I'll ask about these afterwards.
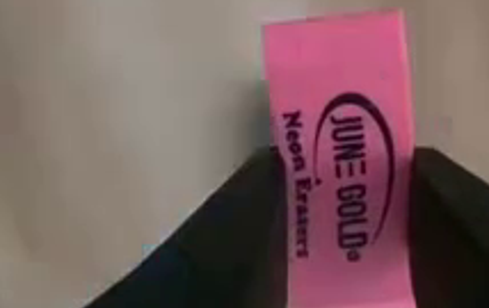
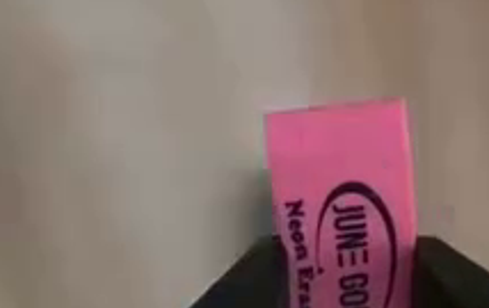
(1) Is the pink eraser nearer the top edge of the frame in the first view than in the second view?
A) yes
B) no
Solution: A
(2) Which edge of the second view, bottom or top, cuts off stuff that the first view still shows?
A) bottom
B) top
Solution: A
